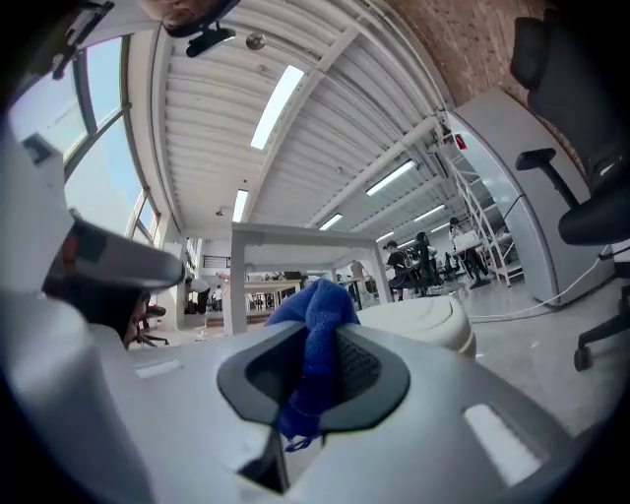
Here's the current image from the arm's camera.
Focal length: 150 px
<question>If I drew a straight line from pixel (295, 190) to pixel (416, 186), how long would it be? [meters] Number only.</question>
<answer>3.3</answer>
<question>What's the difference between how far pixel (227, 119) is and how far pixel (258, 262) is from the camera? [meters] Number only.</question>
<answer>0.6</answer>
<question>how far away is pixel (271, 163) from the camera in this shot
[meters] Number only.</question>
<answer>2.3</answer>
<question>How far is pixel (271, 163) to pixel (227, 119)? [meters] Number only.</question>
<answer>1.0</answer>
<question>Guess how far pixel (295, 190) is from the lens. [meters] Number only.</question>
<answer>3.3</answer>
<question>Which one is more distant from the lens: pixel (330, 150) or pixel (295, 205)?</question>
<answer>pixel (295, 205)</answer>
<question>Work out how far pixel (416, 186) is from the camera's viewpoint. [meters] Number only.</question>
<answer>3.6</answer>
<question>Work out how far pixel (330, 150) is from pixel (258, 262). [meters] Number only.</question>
<answer>2.4</answer>
